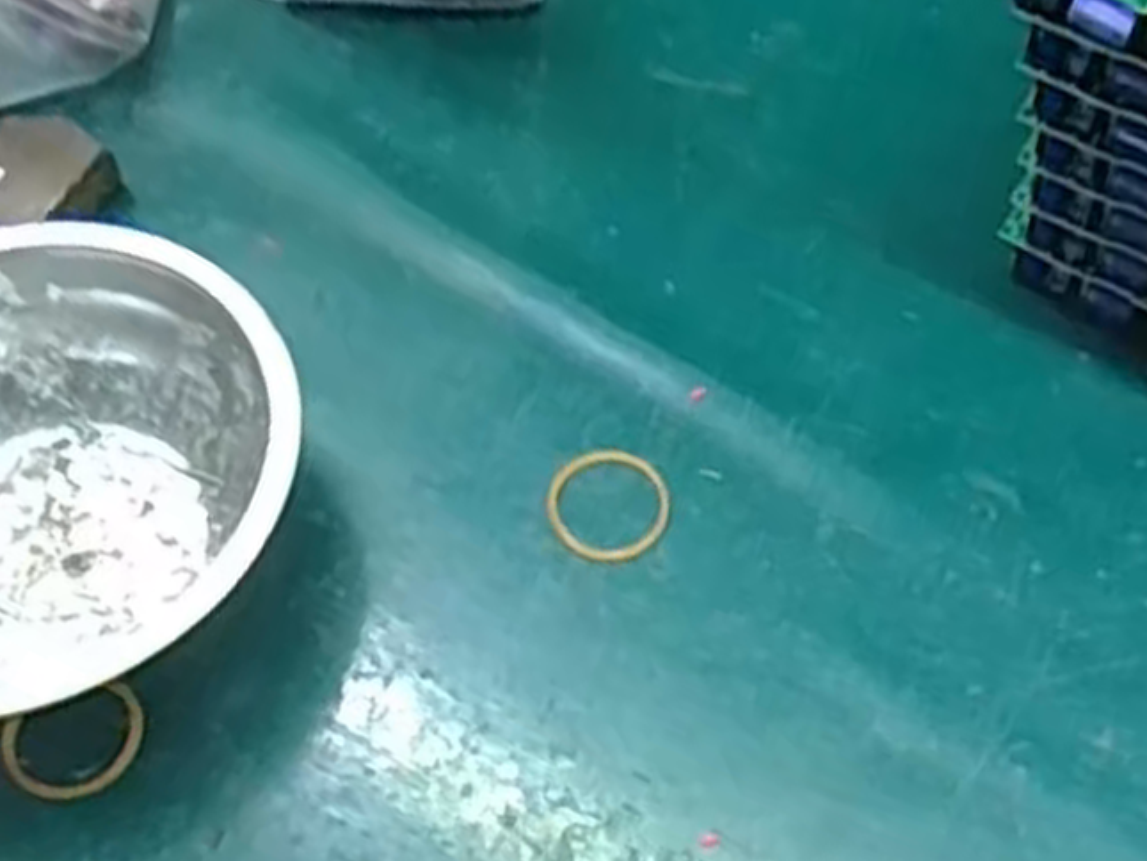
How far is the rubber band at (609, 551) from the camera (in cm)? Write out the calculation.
Edges: (543, 506), (672, 506)
Physical size ~ 3.2 cm
Size in pixels = 672 - 543 = 129 px
Focal length ~ 1420 px
Depth = focal length * physical size / size in pixels = 1420 * 3.2 / 129 = 35.2 cm
